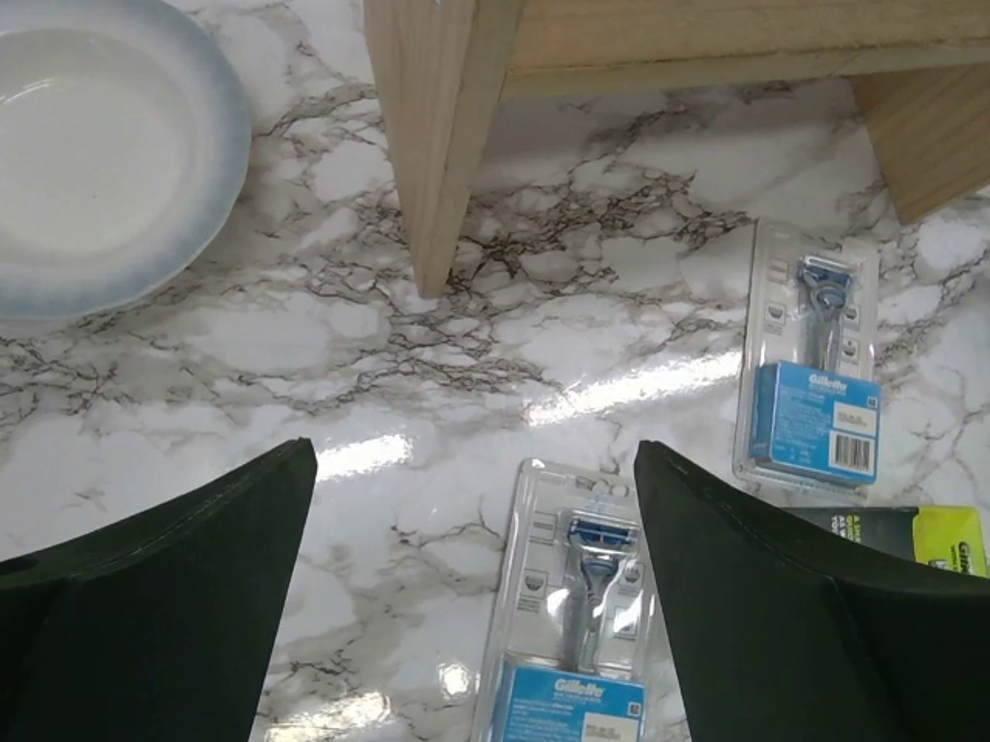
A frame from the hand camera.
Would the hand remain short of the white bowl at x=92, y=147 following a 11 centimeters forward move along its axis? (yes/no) Yes
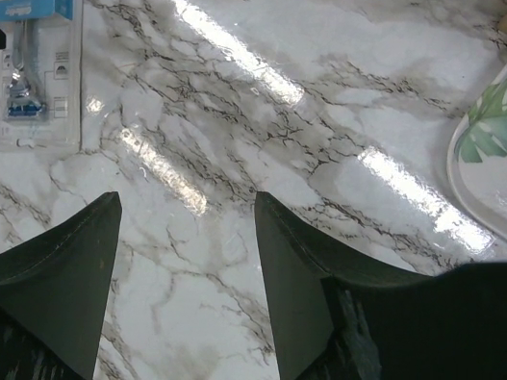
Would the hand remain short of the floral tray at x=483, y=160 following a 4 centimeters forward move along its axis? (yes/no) Yes
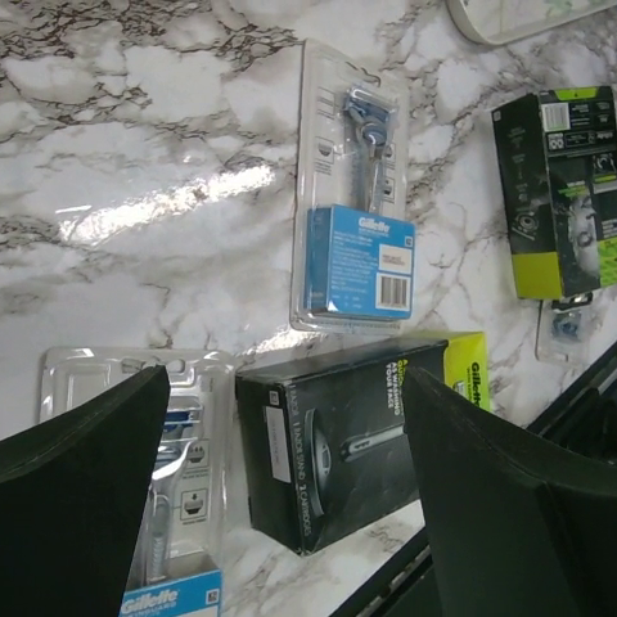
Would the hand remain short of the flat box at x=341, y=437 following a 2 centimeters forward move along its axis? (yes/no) Yes
